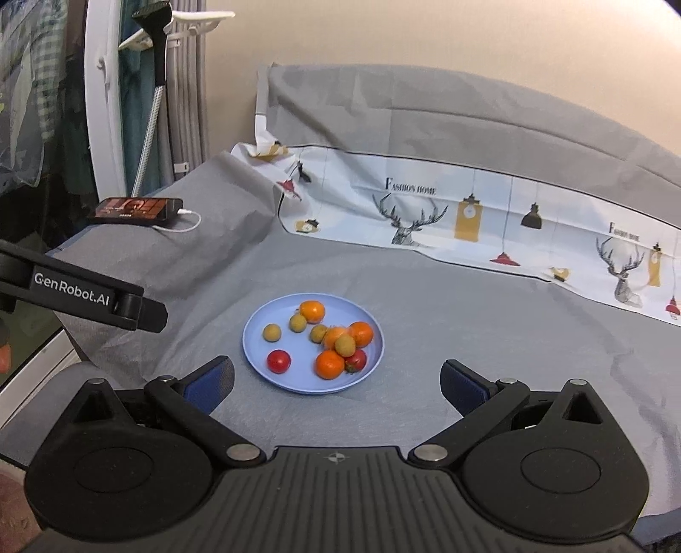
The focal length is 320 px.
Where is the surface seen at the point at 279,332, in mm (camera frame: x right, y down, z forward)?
(-85, 67, 449)

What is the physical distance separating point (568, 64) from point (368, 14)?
61.3 centimetres

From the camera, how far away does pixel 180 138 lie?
0.85m

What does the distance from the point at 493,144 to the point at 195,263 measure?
695 millimetres

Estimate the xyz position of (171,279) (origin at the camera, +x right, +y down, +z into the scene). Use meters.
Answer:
(-0.250, -0.009, 0.430)

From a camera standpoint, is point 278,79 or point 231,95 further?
point 231,95

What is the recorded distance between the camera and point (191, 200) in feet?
1.62

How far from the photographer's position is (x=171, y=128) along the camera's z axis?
2.674 ft

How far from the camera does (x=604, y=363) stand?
41.5 cm

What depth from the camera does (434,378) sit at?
0.41 metres

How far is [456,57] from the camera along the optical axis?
0.68 metres

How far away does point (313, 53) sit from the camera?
79.3cm

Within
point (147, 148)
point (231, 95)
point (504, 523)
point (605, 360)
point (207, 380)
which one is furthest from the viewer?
point (231, 95)

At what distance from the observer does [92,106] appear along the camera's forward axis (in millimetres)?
734

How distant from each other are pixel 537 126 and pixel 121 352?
3.063 feet

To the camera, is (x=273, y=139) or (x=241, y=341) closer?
(x=241, y=341)

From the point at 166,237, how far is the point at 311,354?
274mm

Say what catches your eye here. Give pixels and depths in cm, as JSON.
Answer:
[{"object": "white deer-printed cloth", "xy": [426, 209], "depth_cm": 75.5}, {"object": "grey-clothed table", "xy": [468, 340], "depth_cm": 47.6}, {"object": "round pale-blue plate", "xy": [256, 340], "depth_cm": 44.2}]
